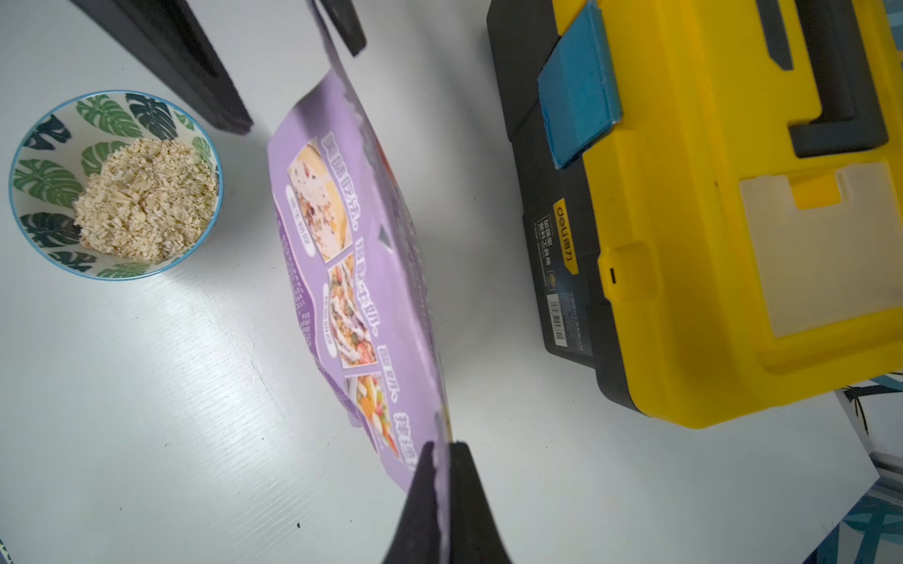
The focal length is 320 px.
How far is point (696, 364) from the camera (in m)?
0.149
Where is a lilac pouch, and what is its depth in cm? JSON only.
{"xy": [346, 228], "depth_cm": 11.4}
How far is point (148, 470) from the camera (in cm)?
24.5
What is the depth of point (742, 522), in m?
0.332
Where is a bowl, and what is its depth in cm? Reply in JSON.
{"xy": [99, 122], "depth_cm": 22.4}
